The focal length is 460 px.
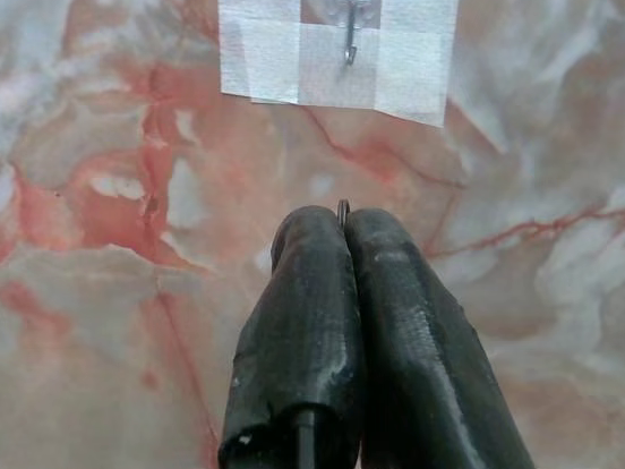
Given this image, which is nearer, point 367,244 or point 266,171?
point 367,244

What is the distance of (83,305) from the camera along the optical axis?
9.47 inches

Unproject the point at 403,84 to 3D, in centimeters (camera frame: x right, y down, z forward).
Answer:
(4.1, -6.8, 20.5)

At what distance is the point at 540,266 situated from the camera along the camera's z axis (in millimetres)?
250

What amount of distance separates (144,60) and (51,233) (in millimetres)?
97

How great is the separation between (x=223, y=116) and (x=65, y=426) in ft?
0.683

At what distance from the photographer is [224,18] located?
0.189 m

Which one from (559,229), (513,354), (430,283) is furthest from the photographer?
(513,354)

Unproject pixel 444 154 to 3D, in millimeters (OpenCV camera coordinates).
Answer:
(64, -39, 220)

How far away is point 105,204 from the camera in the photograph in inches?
8.61

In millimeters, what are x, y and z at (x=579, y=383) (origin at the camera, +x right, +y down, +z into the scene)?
(167, 93, 286)

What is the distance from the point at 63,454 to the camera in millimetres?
280

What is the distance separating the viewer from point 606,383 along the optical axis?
0.946ft

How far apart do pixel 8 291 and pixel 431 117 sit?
0.228m

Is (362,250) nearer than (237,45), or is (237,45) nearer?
(362,250)

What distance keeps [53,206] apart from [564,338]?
288 millimetres

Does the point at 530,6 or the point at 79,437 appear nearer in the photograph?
the point at 530,6

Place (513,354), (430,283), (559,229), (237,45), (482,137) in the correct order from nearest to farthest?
(430,283) < (237,45) < (482,137) < (559,229) < (513,354)

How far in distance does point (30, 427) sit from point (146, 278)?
12.6 cm

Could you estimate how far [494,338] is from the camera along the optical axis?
26.6cm

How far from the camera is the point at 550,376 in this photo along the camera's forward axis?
0.924 ft

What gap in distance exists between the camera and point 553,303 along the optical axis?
26.0cm

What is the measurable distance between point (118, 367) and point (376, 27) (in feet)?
0.728
